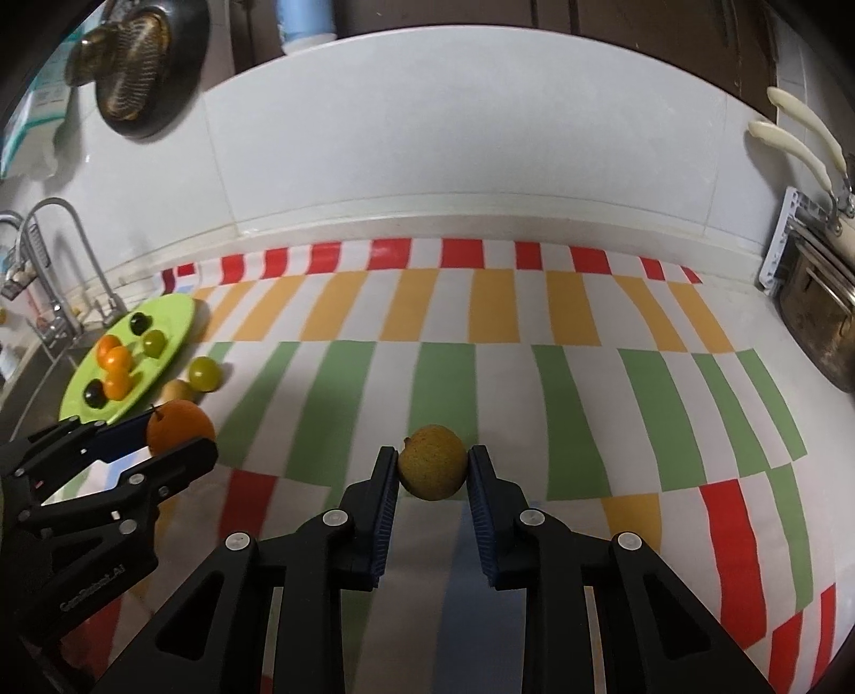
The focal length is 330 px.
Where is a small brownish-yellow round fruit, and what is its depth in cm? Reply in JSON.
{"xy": [432, 461], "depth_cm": 10.4}
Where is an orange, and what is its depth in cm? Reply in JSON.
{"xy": [176, 423], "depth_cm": 11.7}
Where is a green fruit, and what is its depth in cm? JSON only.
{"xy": [203, 374], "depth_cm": 20.3}
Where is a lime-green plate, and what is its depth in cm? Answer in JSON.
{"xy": [170, 312], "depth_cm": 28.7}
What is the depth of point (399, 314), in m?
0.260
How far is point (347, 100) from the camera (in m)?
0.232
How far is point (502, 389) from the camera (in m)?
0.200
